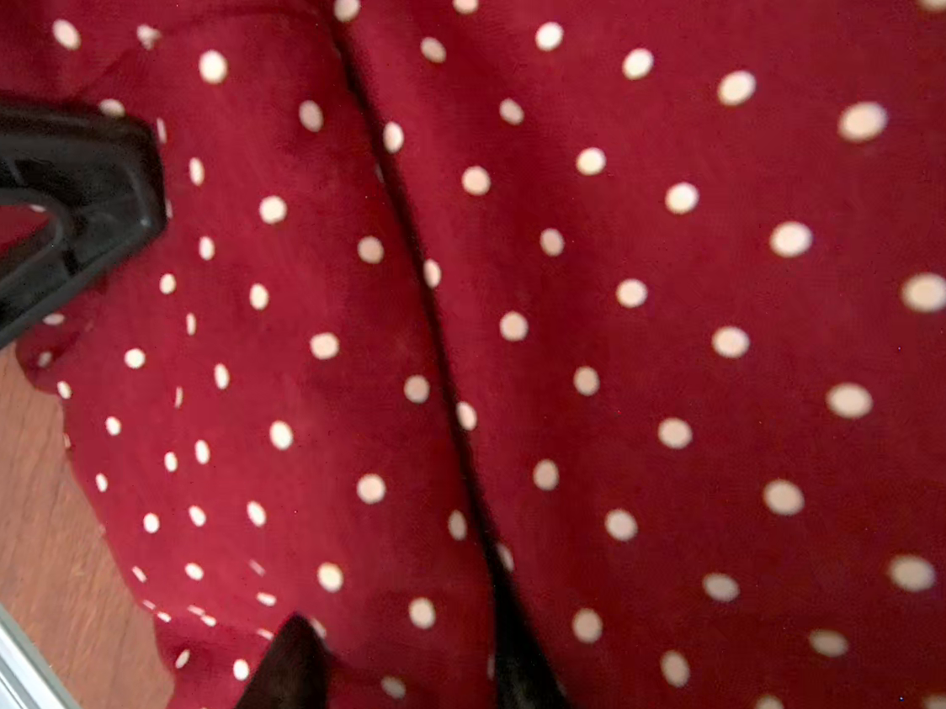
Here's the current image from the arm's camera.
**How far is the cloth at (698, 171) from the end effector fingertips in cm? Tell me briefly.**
approx 8.2 centimetres

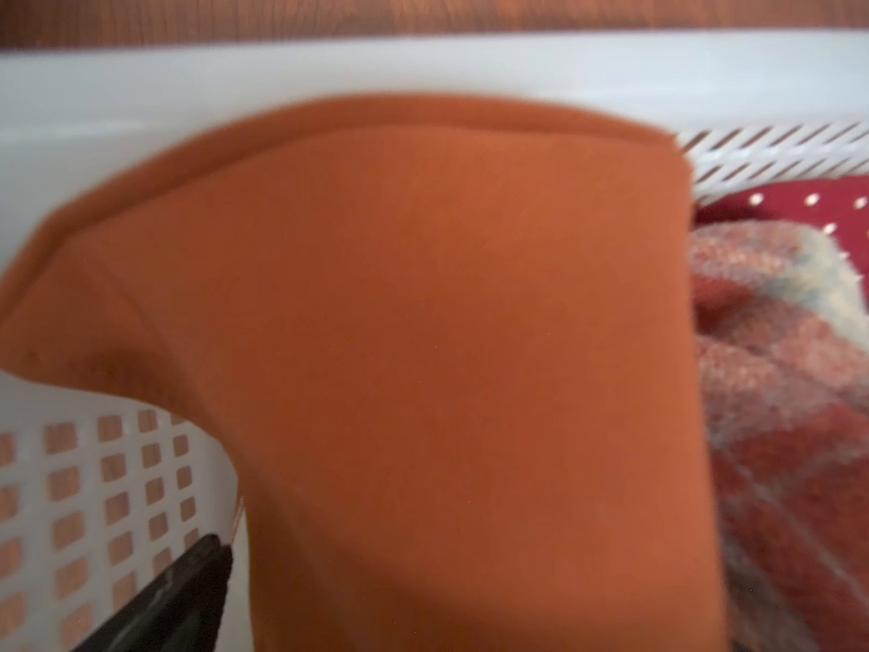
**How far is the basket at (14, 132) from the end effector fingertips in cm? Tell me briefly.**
approx 11.0 centimetres

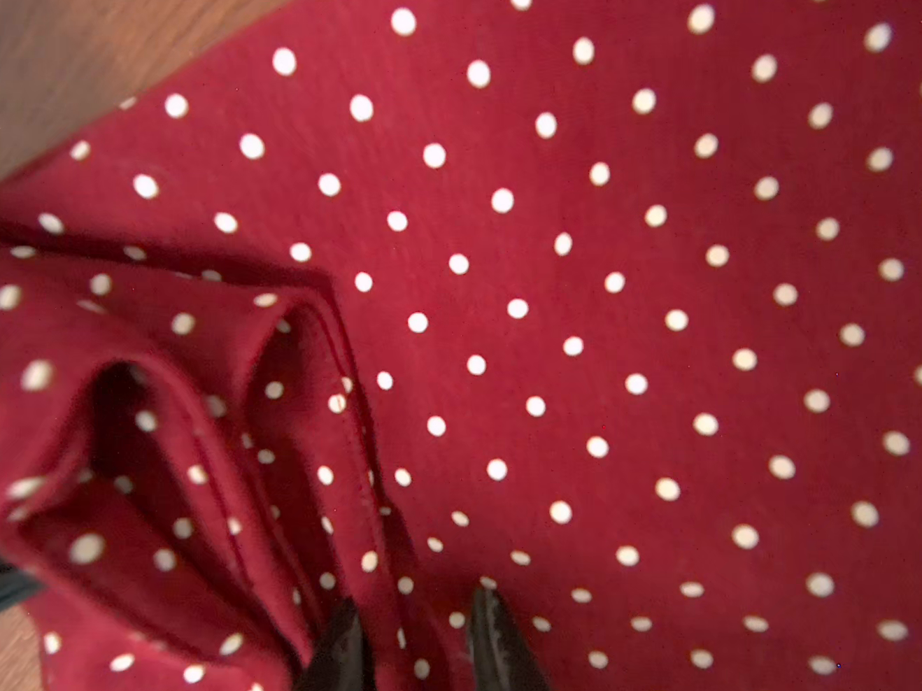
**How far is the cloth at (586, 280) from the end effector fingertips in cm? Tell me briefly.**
approx 7.1 centimetres

